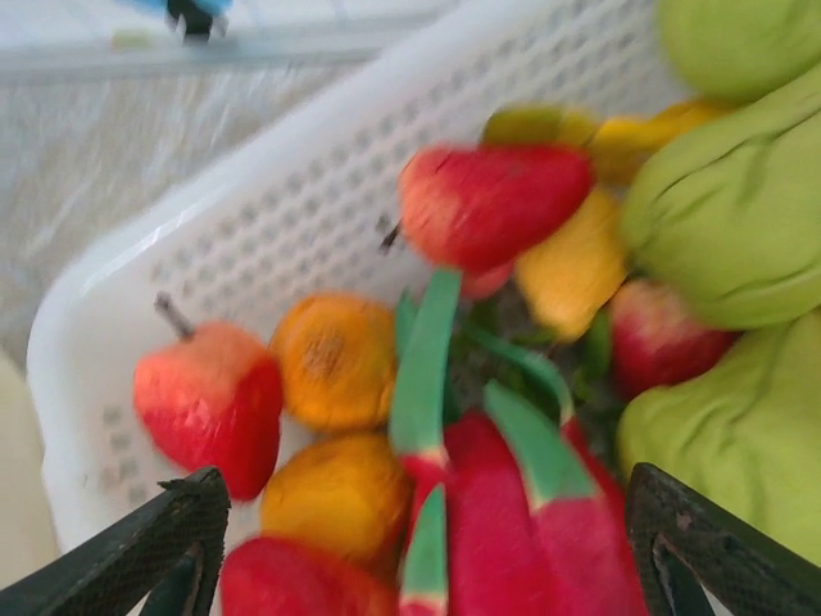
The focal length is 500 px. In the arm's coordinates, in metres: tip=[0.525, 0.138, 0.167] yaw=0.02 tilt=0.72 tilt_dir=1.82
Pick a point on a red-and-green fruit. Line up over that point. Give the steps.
Red-and-green fruit: pixel (539, 513)
Spot straight below the gripper: (469, 468)
Gap right in the picture ~ 0.022 m
Gap up in the picture ~ -0.012 m
Picture right, in the arm's axes = (cos(yaw), sin(yaw)) = (cos(0.02), sin(0.02)) = (1.000, 0.020)
Picture up, in the arm's axes = (-sin(yaw), cos(yaw)) = (-0.020, 1.000)
Move = gap right * picture right + gap up * picture up = 0.022 * (1.000, 0.020) + (-0.012) * (-0.020, 1.000) = (0.022, -0.012) m
New position = tip + move = (0.525, 0.138) + (0.022, -0.012) = (0.547, 0.126) m
Distance to move = sqrt(0.022**2 + (-0.012)**2) = 0.025 m
Lined up before moving (within 0.02 m)? 0.025 >= 0.02, so no
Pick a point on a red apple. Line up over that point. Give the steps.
Red apple: pixel (212, 408)
Spot straight below the gripper: (469, 468)
Gap right in the picture ~ -0.090 m
Gap up in the picture ~ 0.020 m
Picture right, in the arm's axes = (cos(yaw), sin(yaw)) = (cos(0.02), sin(0.02)) = (1.000, 0.020)
Picture up, in the arm's axes = (-sin(yaw), cos(yaw)) = (-0.020, 1.000)
Move = gap right * picture right + gap up * picture up = -0.090 * (1.000, 0.020) + 0.020 * (-0.020, 1.000) = (-0.090, 0.018) m
New position = tip + move = (0.525, 0.138) + (-0.090, 0.018) = (0.435, 0.156) m
Distance to move = sqrt((-0.090)**2 + 0.018**2) = 0.092 m
Lined up before moving (within 0.02 m)? 0.092 >= 0.02, so no
